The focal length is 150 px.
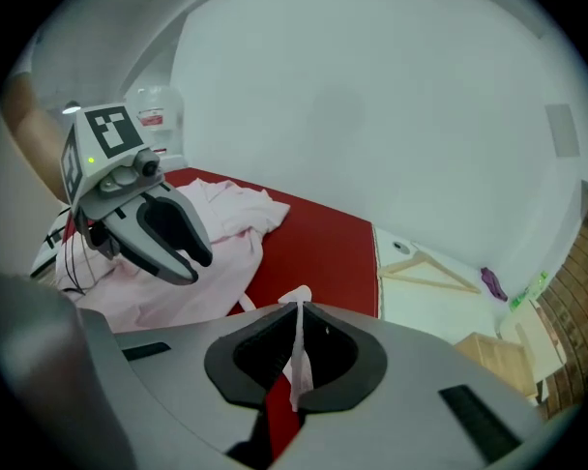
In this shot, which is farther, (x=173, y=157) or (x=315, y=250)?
(x=173, y=157)

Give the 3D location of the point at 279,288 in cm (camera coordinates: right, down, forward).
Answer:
(-2.4, 9.1, 24.1)

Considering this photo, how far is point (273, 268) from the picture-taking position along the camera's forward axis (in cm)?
27.6

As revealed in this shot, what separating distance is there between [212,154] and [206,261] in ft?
2.82

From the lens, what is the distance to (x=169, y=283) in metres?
0.19

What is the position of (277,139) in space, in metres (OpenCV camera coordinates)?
(-0.075, -0.407, 0.560)

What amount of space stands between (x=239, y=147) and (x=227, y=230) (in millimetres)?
550

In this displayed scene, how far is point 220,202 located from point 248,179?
30.5 cm

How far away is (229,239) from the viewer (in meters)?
0.31

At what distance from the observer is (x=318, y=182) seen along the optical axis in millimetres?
572

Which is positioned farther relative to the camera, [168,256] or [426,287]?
[426,287]

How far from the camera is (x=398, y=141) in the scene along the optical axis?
38.3cm

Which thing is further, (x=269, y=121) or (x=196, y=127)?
(x=196, y=127)

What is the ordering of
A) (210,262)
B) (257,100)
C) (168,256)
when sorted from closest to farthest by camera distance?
(168,256) → (210,262) → (257,100)

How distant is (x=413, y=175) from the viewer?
408 mm

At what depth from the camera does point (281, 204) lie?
44.2 centimetres

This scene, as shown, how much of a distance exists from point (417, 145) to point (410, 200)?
20.1 centimetres

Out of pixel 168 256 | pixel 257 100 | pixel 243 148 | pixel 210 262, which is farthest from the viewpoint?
pixel 243 148

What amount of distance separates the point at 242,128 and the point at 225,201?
0.42m

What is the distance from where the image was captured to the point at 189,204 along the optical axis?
162 millimetres

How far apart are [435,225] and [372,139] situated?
0.41 meters

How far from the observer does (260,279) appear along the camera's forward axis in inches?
9.86

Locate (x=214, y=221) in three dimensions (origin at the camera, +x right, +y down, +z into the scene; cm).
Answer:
(-20.1, -3.2, 34.5)
